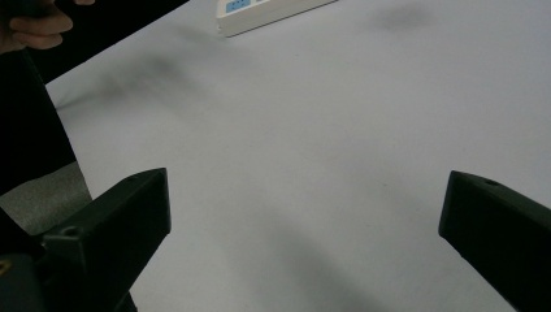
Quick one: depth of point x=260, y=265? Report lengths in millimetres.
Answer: 171
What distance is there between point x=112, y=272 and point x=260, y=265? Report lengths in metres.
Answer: 0.11
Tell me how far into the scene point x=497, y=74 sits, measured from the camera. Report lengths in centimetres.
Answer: 20
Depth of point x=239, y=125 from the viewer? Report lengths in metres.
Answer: 0.26
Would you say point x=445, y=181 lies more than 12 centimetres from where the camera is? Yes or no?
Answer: Yes.
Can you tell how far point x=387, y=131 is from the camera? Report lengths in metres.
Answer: 0.20
